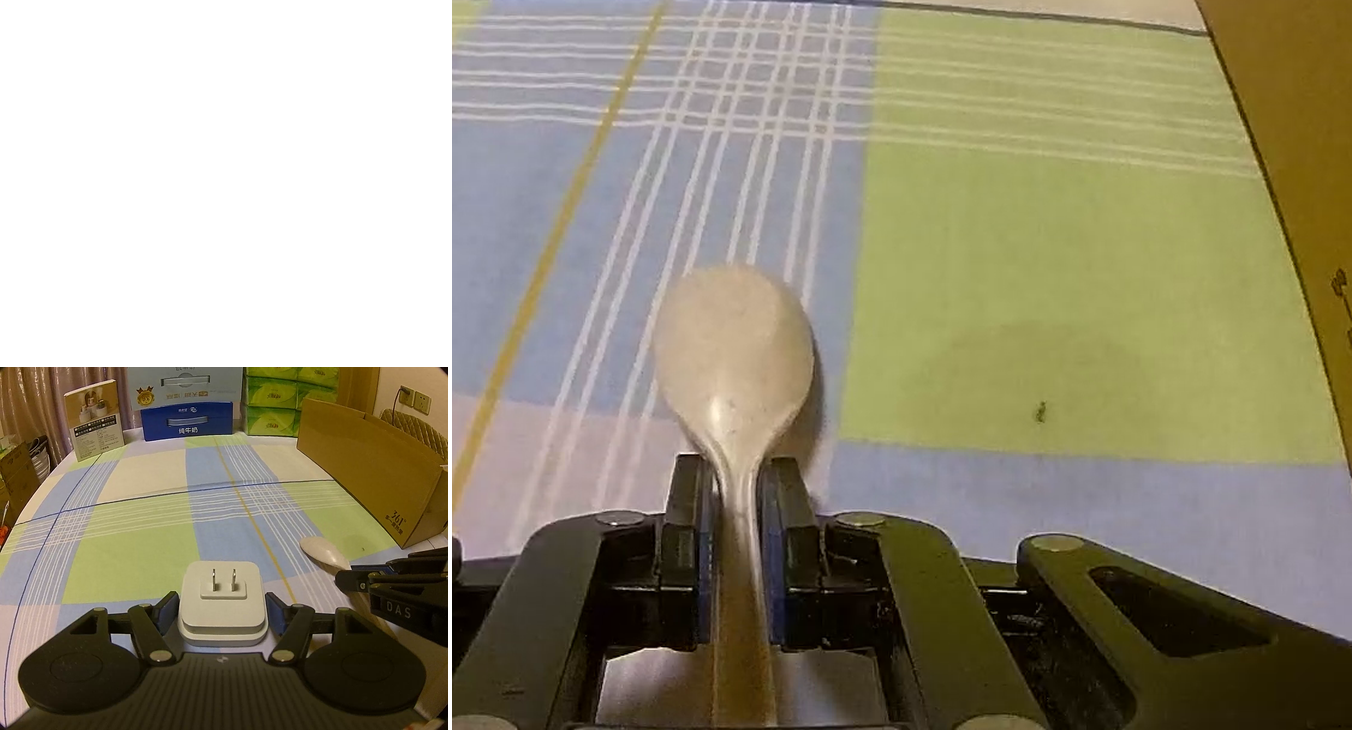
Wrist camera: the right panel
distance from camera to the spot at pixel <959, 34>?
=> 10.9 inches
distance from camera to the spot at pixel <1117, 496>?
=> 7.2 inches
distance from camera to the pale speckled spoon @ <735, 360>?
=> 6.6 inches
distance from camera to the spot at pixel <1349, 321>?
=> 7.6 inches
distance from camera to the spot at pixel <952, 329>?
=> 8.1 inches
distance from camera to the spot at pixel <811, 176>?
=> 9.1 inches
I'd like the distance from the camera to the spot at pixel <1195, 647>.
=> 3.1 inches
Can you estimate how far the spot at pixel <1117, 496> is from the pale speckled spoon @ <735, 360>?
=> 3.2 inches
